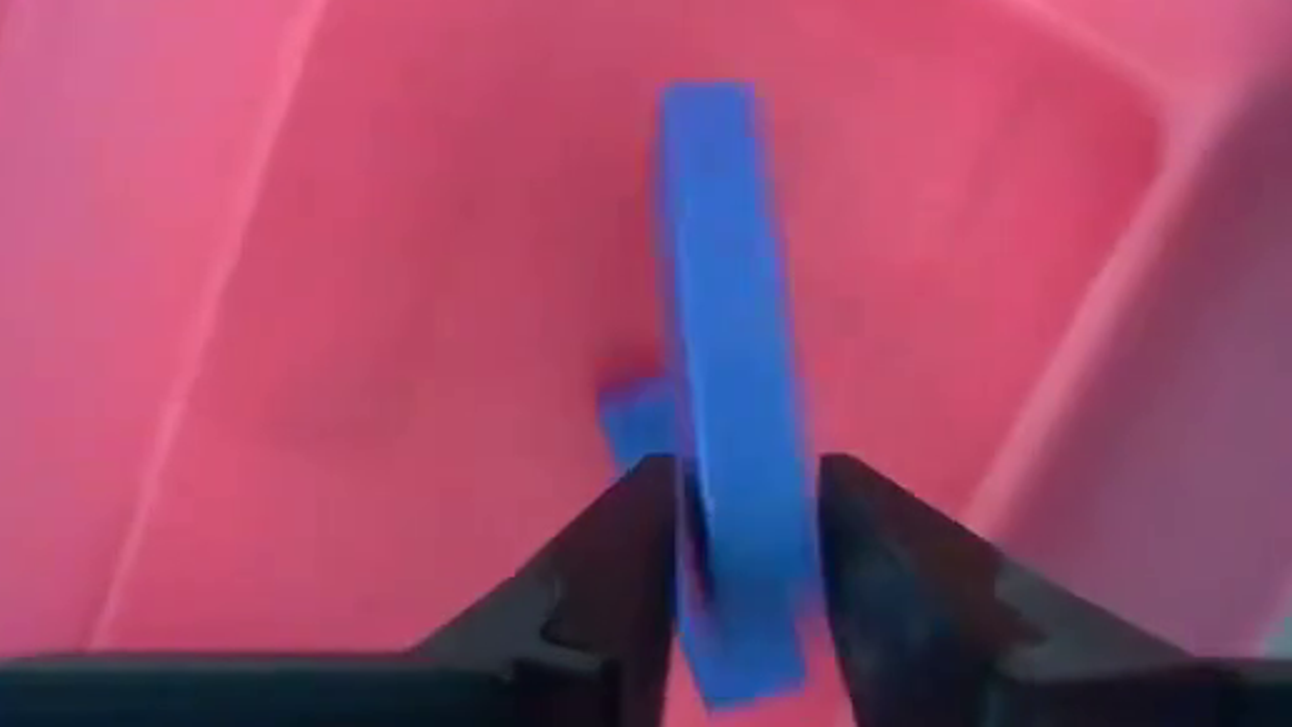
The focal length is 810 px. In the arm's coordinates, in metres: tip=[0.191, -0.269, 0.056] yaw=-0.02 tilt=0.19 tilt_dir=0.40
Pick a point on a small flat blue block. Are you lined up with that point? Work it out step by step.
Small flat blue block: at (723, 373)
Where the gripper would land: (754, 495)
Error right in the image ≈ -0.007 m
Error up in the image ≈ 0.020 m
Image right, in the arm's axes = (cos(yaw), sin(yaw)) = (cos(-0.02), sin(-0.02)) = (1.000, -0.020)
Image up, in the arm's axes = (-sin(yaw), cos(yaw)) = (0.020, 1.000)
Move = error right × image right + error up × image up = -0.007 × (1.000, -0.020) + 0.020 × (0.020, 1.000) = (-0.007, 0.020) m
New position = tip + move = (0.191, -0.269) + (-0.007, 0.020) = (0.184, -0.249) m
Length of the move = √((-0.007)² + 0.020²) = 0.021 m
Lined up (within 0.02 m)? 0.021 ≥ 0.02, so no
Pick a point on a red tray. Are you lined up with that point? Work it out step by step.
Red tray: at (253, 273)
Where the gripper would land: (754, 495)
Error right in the image ≈ -0.083 m
Error up in the image ≈ 0.021 m
Image right, in the arm's axes = (cos(yaw), sin(yaw)) = (cos(-0.02), sin(-0.02)) = (1.000, -0.020)
Image up, in the arm's axes = (-sin(yaw), cos(yaw)) = (0.020, 1.000)
Move = error right × image right + error up × image up = -0.083 × (1.000, -0.020) + 0.021 × (0.020, 1.000) = (-0.083, 0.023) m
New position = tip + move = (0.191, -0.269) + (-0.083, 0.023) = (0.108, -0.246) m
Length of the move = √((-0.083)² + 0.023²) = 0.086 m
Lined up (within 0.02 m)? 0.086 ≥ 0.02, so no
